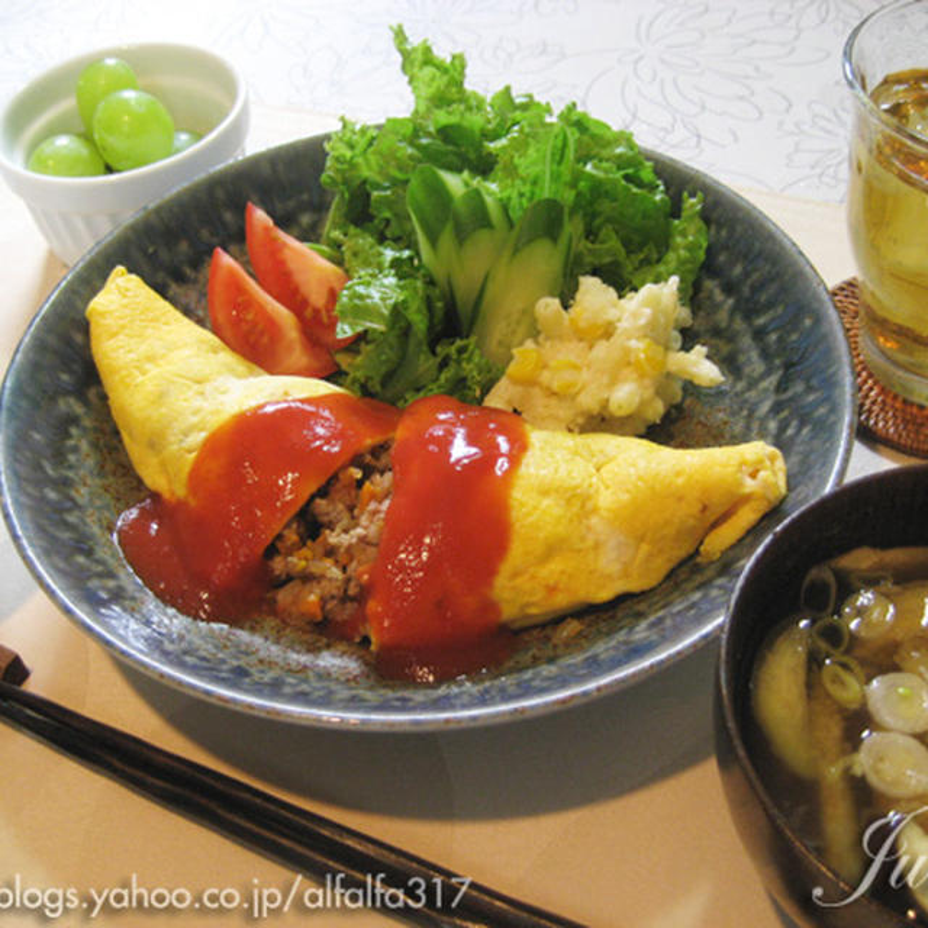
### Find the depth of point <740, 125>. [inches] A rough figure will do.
22 in.

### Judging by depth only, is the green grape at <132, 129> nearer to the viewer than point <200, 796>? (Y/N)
N.

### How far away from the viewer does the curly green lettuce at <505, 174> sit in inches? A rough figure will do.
17 in.

